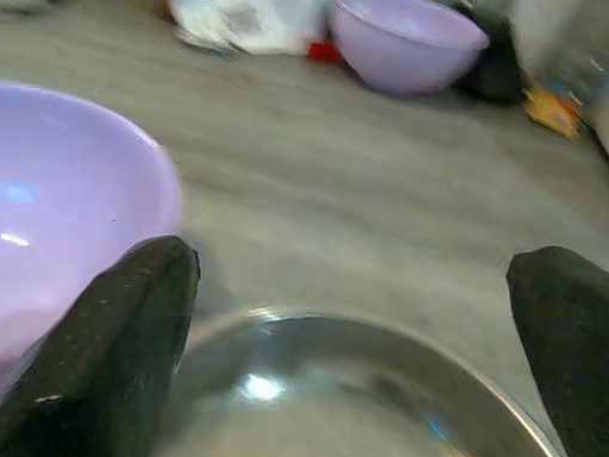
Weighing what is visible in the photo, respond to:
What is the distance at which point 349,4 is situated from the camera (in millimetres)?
438

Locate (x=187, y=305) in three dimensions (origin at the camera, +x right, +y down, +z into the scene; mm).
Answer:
(-23, 15, 94)

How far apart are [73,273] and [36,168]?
4.5 cm

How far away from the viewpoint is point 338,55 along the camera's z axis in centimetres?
45.6

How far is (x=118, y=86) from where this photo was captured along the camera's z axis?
34.3 cm

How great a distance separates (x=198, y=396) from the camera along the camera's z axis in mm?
163

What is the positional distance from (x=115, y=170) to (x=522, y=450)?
174 millimetres

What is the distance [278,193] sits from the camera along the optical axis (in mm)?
287

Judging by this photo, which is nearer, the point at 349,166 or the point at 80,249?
the point at 80,249

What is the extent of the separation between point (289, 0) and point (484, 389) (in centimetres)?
40.1

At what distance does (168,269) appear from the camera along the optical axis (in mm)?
83

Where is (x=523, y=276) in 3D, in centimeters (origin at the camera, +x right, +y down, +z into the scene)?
(4.3, 0.9, 9.4)

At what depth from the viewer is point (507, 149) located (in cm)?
40.7

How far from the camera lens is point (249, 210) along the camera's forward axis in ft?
0.882

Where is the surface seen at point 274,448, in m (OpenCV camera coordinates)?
(-0.010, 0.075, 0.164)

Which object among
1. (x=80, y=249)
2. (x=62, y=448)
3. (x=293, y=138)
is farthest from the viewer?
(x=293, y=138)

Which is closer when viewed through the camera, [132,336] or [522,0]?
[132,336]

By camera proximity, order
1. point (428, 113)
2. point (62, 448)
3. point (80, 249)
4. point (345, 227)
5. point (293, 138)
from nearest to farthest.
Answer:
point (62, 448), point (80, 249), point (345, 227), point (293, 138), point (428, 113)

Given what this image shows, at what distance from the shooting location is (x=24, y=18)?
15.42 inches

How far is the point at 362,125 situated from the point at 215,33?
165 mm

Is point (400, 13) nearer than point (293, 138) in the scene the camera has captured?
No

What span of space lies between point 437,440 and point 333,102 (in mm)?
297

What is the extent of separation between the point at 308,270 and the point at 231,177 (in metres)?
0.083
